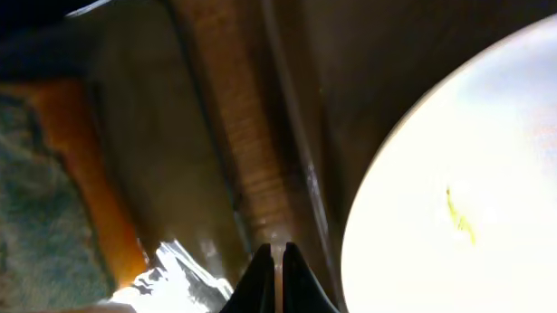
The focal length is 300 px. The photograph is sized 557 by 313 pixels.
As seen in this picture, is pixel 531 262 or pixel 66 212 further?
pixel 531 262

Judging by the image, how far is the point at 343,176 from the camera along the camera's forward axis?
13.5 centimetres

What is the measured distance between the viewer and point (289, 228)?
141 mm

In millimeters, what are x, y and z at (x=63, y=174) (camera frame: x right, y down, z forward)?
(-87, 7, 119)

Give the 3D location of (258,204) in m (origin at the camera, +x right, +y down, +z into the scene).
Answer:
(-0.009, 0.023, 0.139)

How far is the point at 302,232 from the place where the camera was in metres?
0.142

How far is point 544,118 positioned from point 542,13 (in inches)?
1.70

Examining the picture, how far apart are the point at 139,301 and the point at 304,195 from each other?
10.2 centimetres

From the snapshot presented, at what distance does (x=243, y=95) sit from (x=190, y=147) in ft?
0.110

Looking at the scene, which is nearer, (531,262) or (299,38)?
(299,38)

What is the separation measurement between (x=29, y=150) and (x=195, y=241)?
77 mm

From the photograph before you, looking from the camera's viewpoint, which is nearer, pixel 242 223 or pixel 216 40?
pixel 216 40

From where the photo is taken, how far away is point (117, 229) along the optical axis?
13.3 cm

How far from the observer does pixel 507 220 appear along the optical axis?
0.140 metres

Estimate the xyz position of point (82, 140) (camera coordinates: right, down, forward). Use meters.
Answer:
(-0.083, -0.007, 0.124)

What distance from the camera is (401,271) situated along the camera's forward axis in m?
0.144

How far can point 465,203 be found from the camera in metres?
0.138

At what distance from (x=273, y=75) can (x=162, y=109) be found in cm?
5.1

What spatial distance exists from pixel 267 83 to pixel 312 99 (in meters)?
0.020

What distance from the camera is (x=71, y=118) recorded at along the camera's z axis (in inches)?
4.73

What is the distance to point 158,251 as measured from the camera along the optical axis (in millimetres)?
144
